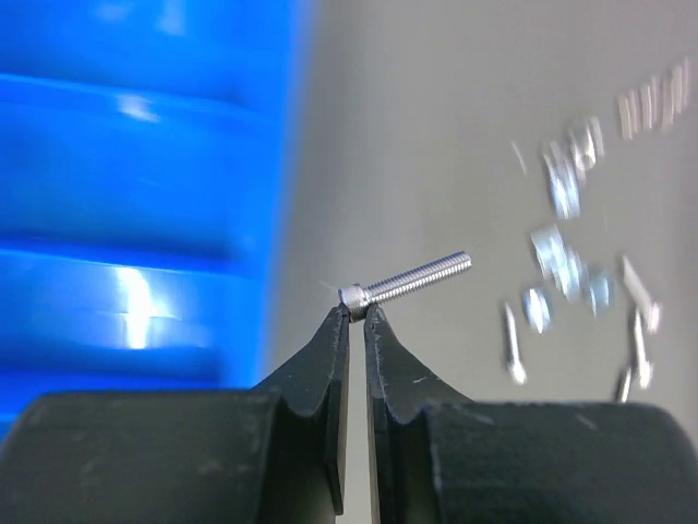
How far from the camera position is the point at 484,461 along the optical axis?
30mm

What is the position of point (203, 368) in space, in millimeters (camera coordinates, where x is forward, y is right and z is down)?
(279, -99, 69)

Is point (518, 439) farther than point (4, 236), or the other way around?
point (4, 236)

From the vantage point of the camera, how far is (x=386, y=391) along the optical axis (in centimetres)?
7.8

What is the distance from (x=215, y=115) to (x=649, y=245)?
1.046 ft

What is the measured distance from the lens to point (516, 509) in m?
0.029

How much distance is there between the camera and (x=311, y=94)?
0.273 metres

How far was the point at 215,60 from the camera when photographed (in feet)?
0.852

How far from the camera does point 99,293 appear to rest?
0.876ft

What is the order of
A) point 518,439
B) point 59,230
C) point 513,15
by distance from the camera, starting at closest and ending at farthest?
point 518,439, point 59,230, point 513,15

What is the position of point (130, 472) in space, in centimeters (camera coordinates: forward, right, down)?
(3.0, -1.6, 1.5)

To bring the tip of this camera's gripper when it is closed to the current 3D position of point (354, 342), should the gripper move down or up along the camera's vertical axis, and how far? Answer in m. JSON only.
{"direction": "down", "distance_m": 0.035}

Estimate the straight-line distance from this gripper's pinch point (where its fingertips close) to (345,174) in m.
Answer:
0.153

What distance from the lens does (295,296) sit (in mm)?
286

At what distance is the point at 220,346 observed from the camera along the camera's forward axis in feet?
0.913

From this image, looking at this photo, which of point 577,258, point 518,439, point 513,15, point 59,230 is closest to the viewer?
point 518,439

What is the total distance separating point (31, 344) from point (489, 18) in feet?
1.192

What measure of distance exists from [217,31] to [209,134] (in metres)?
0.063

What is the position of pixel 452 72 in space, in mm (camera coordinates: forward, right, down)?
(282, 65, -126)

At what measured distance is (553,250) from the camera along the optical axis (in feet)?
0.988

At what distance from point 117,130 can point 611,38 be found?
33.3cm

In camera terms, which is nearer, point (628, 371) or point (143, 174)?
point (143, 174)

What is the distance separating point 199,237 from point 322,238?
79mm

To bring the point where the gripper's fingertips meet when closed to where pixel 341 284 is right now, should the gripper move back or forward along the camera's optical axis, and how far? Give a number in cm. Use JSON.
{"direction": "forward", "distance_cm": 14.0}

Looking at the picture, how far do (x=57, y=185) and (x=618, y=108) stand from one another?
376mm

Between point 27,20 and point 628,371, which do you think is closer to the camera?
point 27,20

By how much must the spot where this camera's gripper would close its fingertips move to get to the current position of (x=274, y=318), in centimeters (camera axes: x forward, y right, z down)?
(13.7, -5.5, 1.8)
